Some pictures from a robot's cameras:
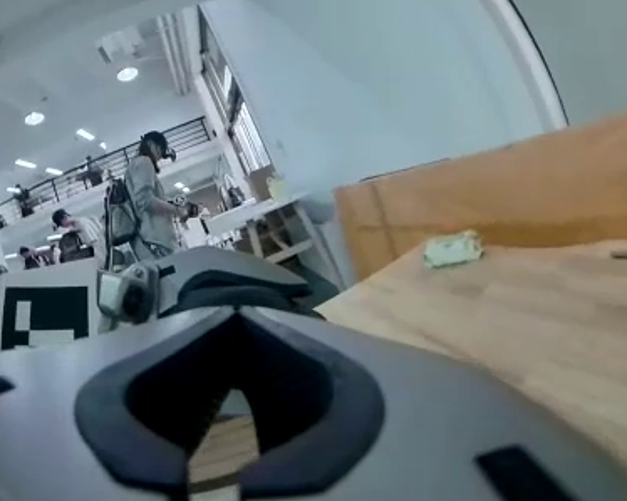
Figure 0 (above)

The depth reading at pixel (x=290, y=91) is 153.0 centimetres.
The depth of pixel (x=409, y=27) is 65.5 centimetres.
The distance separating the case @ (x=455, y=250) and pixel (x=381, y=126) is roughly 63.2 centimetres.
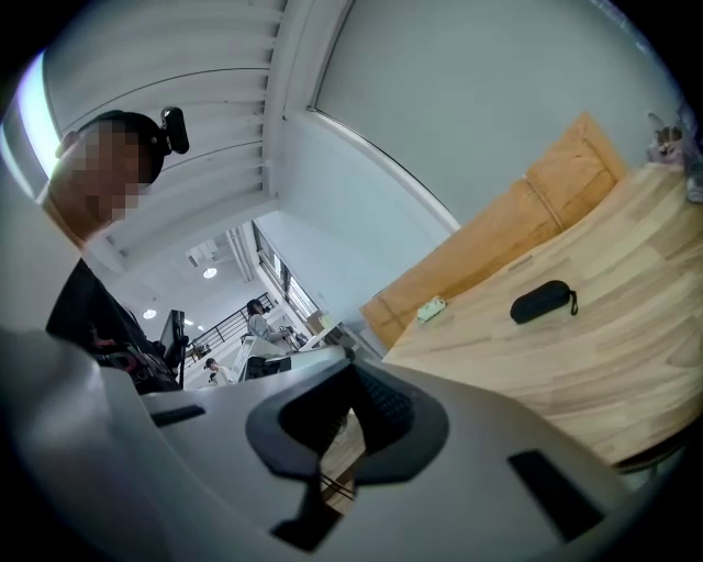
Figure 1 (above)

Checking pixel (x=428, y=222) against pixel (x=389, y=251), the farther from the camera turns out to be pixel (x=389, y=251).
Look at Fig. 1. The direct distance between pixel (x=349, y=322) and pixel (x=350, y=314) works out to 19.6 centimetres.
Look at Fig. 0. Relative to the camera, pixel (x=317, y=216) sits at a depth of 214.0 centimetres.
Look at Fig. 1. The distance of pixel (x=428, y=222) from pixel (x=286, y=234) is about 201.2 centimetres.
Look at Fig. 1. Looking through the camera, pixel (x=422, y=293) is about 102.5 centimetres away.
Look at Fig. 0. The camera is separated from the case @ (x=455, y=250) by 74.9 centimetres.
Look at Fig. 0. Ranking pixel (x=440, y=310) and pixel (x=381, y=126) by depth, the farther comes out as pixel (x=381, y=126).
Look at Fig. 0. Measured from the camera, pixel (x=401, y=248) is 122.8 centimetres away.
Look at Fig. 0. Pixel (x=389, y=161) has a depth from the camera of 114.5 centimetres.
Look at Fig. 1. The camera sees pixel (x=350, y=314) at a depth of 201.7 centimetres.
